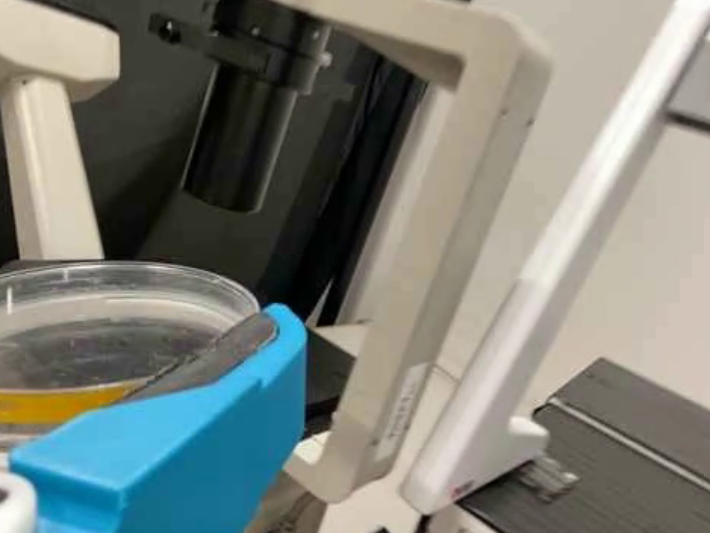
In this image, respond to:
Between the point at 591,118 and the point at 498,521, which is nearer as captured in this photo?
the point at 498,521

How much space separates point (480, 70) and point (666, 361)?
77.6cm

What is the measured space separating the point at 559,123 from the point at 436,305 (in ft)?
2.56

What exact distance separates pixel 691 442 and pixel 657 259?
343mm

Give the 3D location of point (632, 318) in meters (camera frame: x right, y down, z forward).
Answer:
(0.389, 0.073, 0.958)

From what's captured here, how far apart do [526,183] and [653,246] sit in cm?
20.7

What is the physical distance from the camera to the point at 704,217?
2.974 feet

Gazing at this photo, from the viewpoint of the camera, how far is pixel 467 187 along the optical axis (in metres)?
0.30

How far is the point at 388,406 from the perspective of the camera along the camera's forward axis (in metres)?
0.33

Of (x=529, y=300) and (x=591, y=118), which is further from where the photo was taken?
(x=591, y=118)

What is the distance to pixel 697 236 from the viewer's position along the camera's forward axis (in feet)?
2.99

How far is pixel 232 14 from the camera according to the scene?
35.2 centimetres

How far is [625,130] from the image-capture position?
0.35 metres

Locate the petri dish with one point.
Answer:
(64, 405)

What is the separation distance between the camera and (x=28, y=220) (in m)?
0.36

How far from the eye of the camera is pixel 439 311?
32.8cm

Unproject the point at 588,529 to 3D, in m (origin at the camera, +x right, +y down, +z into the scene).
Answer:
(0.139, 0.157, 0.411)
